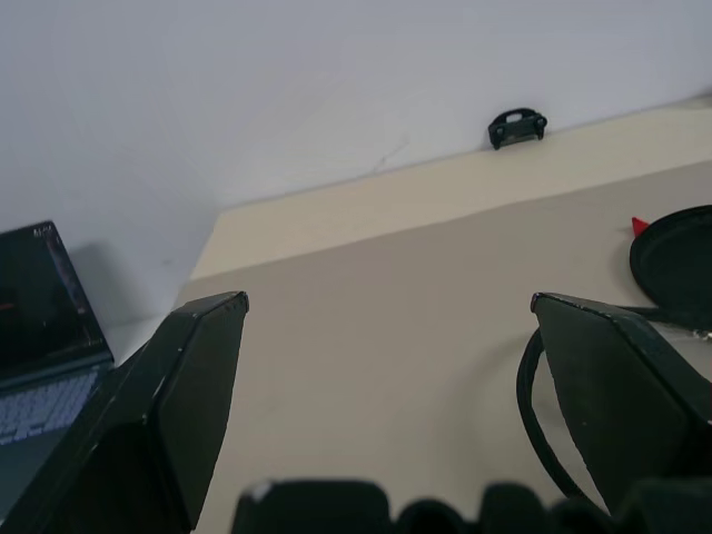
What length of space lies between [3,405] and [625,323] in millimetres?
827

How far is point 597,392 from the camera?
7.8cm

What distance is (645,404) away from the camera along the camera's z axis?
6.6cm

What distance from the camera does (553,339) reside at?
96mm

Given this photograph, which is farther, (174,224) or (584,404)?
(174,224)

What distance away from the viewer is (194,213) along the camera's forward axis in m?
0.705

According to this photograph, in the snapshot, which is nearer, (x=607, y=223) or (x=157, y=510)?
(x=157, y=510)

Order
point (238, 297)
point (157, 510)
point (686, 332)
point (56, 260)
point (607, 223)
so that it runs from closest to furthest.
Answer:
point (157, 510) < point (238, 297) < point (686, 332) < point (607, 223) < point (56, 260)

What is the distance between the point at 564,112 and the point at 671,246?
0.377 metres

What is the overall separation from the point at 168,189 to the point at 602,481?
2.350 feet

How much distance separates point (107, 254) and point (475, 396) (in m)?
0.674

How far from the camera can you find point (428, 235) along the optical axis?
19.36 inches

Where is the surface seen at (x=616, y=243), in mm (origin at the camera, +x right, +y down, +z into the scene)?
(237, -26, 395)

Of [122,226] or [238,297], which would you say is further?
[122,226]

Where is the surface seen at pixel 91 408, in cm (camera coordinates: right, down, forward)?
(-3.6, 1.9, 5.9)

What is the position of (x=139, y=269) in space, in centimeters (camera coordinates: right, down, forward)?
(-37.2, -0.2, 74.4)

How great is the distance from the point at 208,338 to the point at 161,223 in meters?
0.702

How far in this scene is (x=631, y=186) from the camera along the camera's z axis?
47.6 cm

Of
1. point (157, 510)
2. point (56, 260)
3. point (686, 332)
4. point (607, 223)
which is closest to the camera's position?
point (157, 510)

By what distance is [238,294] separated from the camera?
0.332 ft

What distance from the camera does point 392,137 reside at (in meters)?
0.670

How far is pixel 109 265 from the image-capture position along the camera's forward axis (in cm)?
73.7

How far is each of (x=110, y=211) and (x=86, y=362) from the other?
23.7 centimetres
